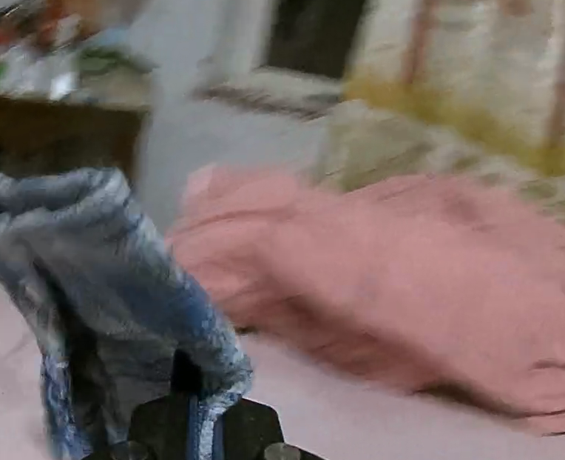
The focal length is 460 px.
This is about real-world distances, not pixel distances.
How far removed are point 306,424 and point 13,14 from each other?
120.5cm

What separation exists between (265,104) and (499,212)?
78.3cm

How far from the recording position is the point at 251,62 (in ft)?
4.72

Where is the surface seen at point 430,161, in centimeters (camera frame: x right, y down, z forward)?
(34.0, -15.5, 99.4)

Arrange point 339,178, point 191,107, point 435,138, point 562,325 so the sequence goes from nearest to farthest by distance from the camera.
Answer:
point 562,325 < point 435,138 < point 339,178 < point 191,107

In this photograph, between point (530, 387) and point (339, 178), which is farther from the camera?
point (339, 178)

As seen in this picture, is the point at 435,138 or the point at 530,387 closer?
the point at 530,387

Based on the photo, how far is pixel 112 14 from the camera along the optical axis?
4.411 feet

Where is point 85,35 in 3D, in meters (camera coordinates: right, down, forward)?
(-0.577, -0.603, 1.205)

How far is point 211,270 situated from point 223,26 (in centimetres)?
109.0

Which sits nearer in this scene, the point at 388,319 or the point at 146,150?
the point at 388,319

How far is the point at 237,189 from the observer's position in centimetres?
53.1

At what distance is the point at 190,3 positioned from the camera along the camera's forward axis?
1288 mm

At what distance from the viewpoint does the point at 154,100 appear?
1.34m

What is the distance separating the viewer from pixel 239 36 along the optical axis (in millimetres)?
1418

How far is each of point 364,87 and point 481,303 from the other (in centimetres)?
74.3

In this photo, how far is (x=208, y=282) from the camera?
46.4 centimetres

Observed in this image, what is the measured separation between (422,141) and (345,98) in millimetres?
220

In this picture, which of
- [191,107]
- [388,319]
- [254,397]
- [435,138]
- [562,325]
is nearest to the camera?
[254,397]

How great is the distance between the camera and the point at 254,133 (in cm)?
127.8

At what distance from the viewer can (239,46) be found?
56.21 inches

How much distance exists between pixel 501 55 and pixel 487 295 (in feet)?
2.77

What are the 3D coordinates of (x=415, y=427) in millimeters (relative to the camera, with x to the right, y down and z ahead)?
(141, 195, 417)
